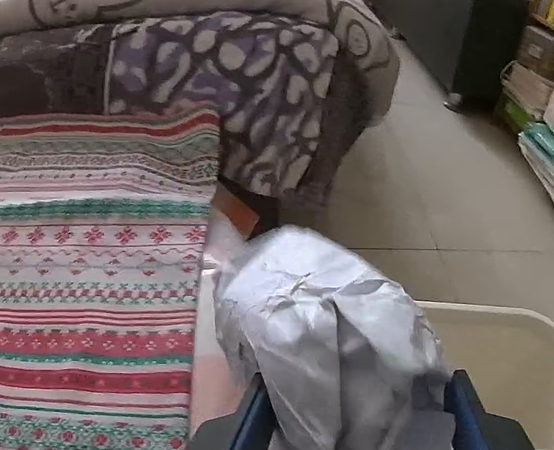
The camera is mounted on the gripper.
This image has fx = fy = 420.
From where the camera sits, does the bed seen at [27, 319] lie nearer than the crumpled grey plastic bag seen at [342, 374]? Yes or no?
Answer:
No
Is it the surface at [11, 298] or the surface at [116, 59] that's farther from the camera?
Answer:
The surface at [116, 59]
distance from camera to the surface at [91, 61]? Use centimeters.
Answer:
45.7 centimetres
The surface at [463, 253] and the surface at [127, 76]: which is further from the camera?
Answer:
The surface at [463, 253]
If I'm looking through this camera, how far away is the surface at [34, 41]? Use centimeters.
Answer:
46.7 centimetres
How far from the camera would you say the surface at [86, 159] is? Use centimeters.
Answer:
40.7 centimetres
